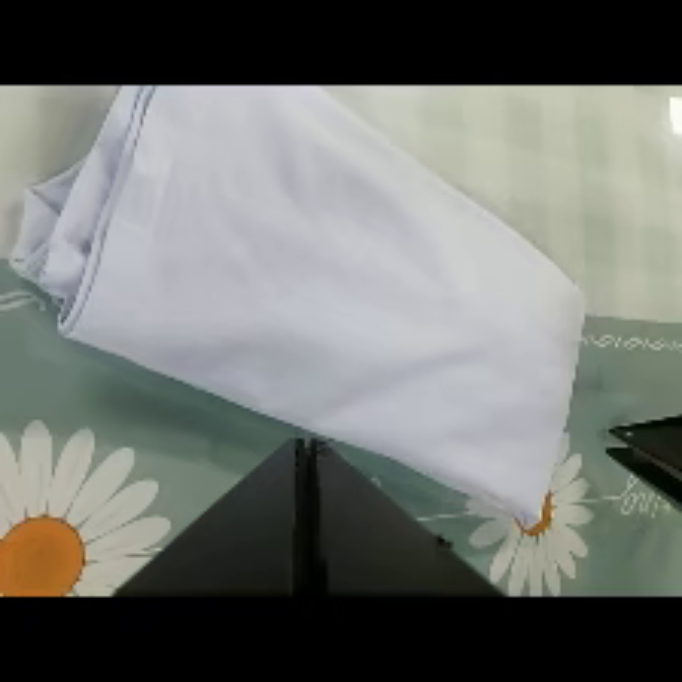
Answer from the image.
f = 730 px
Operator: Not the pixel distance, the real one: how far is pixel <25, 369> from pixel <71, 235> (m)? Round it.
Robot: 0.07 m
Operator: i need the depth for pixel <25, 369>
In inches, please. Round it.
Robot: 13 in
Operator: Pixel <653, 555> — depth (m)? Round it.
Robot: 0.55 m
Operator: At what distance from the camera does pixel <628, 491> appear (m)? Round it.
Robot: 0.54 m
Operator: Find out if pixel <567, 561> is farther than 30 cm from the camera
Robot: yes
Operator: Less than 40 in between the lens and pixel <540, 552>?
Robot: yes
